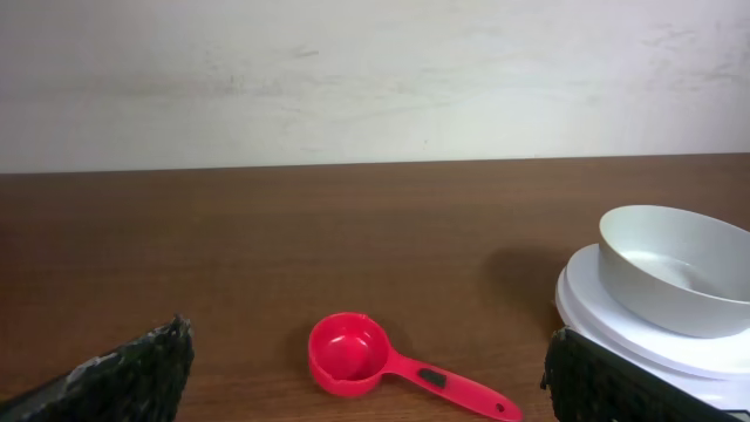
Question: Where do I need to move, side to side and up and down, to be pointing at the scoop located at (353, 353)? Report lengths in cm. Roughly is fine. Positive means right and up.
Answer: [-2, -16]

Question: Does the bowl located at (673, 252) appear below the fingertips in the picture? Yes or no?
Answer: No

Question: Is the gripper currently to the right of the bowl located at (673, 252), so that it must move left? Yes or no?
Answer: No

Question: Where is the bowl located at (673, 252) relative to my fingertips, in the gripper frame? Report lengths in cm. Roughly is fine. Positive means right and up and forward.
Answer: [26, -11, 21]

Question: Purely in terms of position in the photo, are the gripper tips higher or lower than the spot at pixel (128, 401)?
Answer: Higher

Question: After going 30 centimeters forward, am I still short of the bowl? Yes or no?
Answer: No

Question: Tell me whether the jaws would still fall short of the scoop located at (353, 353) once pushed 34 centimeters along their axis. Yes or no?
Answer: No

